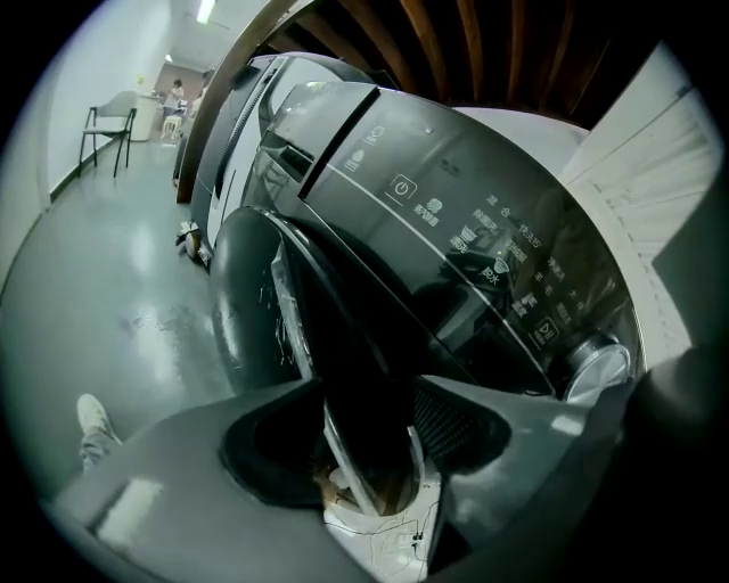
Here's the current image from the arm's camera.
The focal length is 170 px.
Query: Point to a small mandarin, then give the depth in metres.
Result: There isn't a small mandarin in this view.
